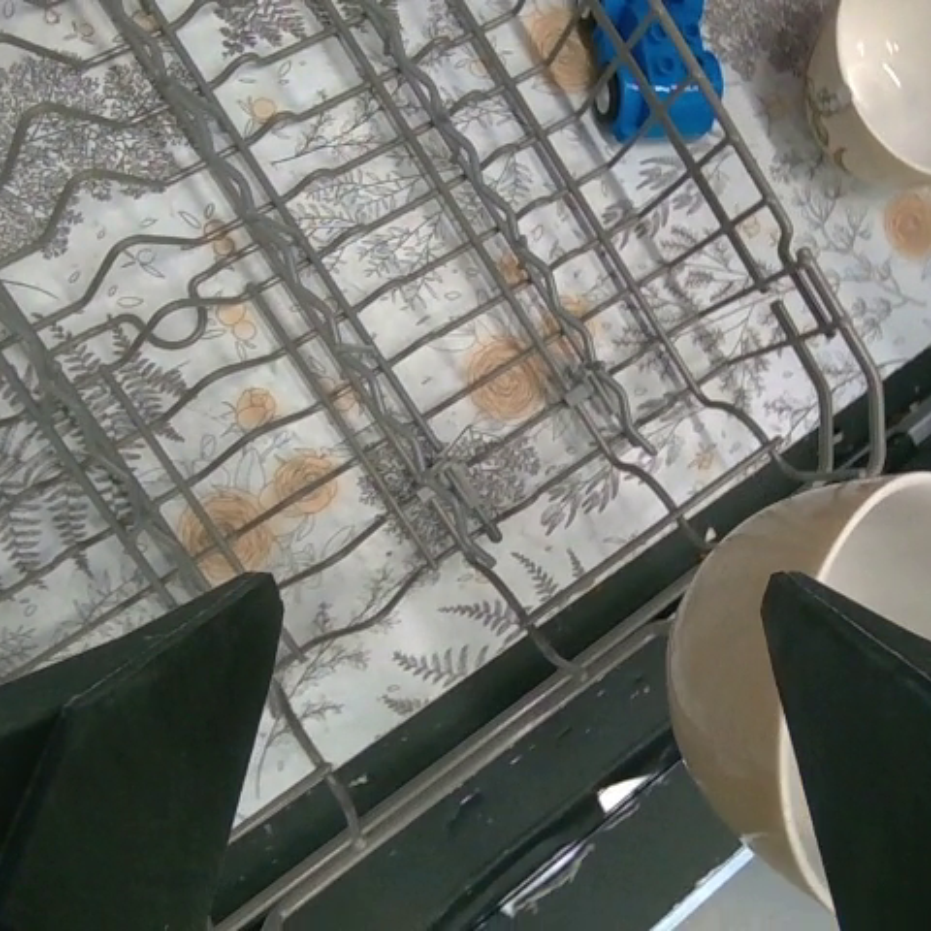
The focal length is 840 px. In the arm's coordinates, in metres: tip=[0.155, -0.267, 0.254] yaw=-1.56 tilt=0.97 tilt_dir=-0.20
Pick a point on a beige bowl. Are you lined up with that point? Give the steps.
Beige bowl: pixel (893, 538)
Where the gripper would land, going straight down: (375, 548)
Offset right in the image ≈ 0.128 m
Offset up in the image ≈ 0.007 m
Image right, in the arm's axes = (cos(yaw), sin(yaw)) = (cos(-1.56), sin(-1.56)) = (0.011, -1.000)
Image up, in the arm's axes = (-sin(yaw), cos(yaw)) = (1.000, 0.011)
Move = offset right × image right + offset up × image up = 0.128 × (0.011, -1.000) + 0.007 × (1.000, 0.011) = (0.008, -0.128) m
New position = tip + move = (0.155, -0.267) + (0.008, -0.128) = (0.163, -0.395) m
Distance to move = √(0.008² + (-0.128)²) = 0.128 m
Lined up (within 0.02 m)? 0.128 ≥ 0.02, so no
